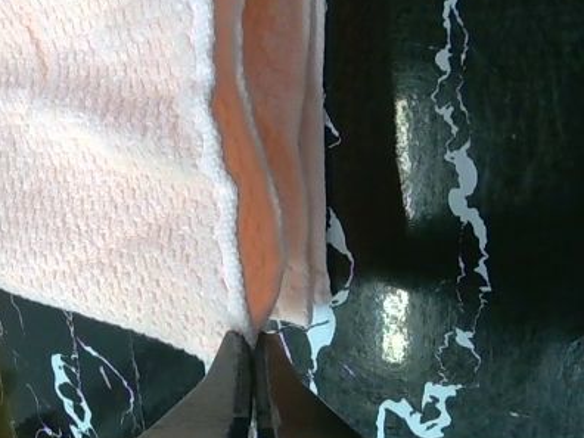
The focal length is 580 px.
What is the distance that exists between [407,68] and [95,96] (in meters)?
0.089

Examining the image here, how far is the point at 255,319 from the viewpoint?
13.7 cm

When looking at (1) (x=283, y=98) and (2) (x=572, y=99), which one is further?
(1) (x=283, y=98)

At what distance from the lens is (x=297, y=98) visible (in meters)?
0.153

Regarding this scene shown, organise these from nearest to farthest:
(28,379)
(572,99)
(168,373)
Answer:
1. (572,99)
2. (168,373)
3. (28,379)

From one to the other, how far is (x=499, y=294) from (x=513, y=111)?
0.147 feet

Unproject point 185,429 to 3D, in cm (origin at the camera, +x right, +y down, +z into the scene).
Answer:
(-1.6, 3.1, 8.1)

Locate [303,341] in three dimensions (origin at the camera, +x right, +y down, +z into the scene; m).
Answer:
(0.003, 0.040, 0.185)

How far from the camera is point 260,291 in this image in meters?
0.139

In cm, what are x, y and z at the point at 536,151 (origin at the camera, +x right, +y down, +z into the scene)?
(5.5, -1.5, 13.5)

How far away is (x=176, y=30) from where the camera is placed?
0.498 ft

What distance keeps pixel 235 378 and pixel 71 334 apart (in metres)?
0.179

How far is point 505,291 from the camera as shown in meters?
0.146

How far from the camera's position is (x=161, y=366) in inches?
8.99

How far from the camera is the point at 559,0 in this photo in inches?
4.94

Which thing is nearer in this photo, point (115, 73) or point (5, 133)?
point (115, 73)

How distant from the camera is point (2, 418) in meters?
0.323

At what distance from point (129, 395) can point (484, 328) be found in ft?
0.533

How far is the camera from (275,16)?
0.148m

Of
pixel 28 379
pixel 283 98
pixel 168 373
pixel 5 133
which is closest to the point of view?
pixel 283 98

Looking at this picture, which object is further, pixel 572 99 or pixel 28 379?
pixel 28 379

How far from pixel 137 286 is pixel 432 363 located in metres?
0.088
